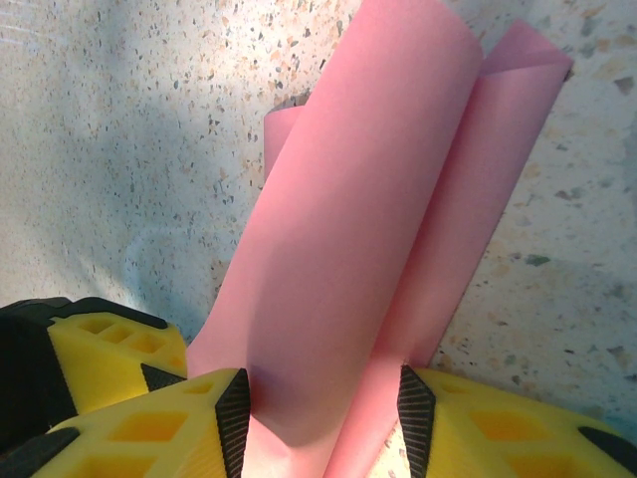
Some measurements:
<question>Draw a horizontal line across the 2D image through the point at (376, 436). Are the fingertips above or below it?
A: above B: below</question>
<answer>A</answer>
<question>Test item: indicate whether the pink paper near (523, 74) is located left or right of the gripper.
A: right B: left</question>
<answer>A</answer>
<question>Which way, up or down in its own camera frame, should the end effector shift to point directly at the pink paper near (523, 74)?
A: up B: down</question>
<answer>A</answer>
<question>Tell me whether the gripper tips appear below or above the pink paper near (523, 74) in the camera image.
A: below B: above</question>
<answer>A</answer>
